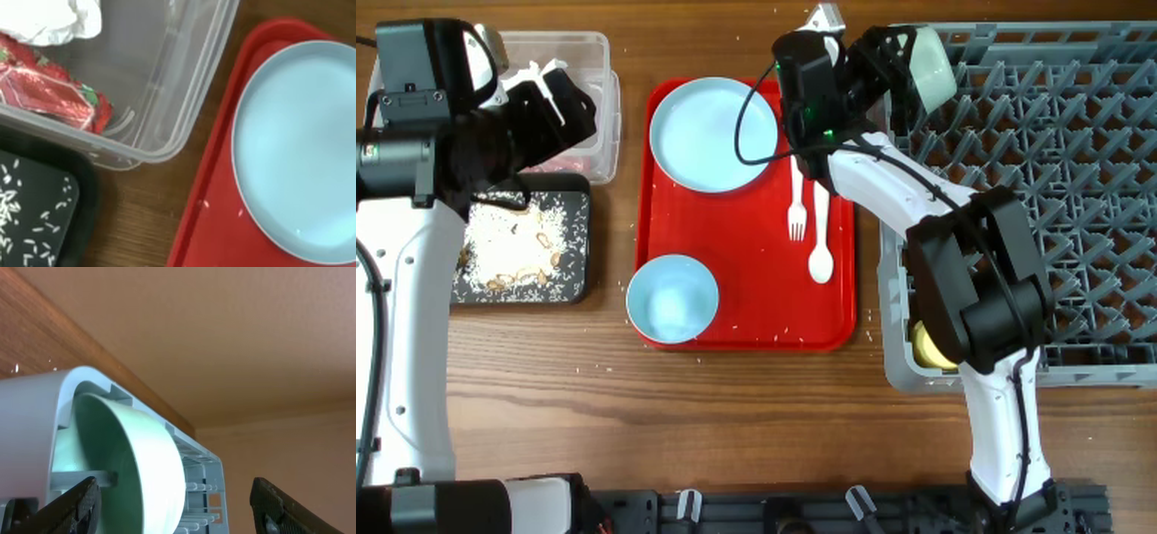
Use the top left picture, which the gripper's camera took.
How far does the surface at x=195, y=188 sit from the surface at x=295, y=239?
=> around 92 millimeters
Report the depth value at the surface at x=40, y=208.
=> around 333 millimeters
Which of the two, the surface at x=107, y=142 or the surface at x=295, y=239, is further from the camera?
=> the surface at x=295, y=239
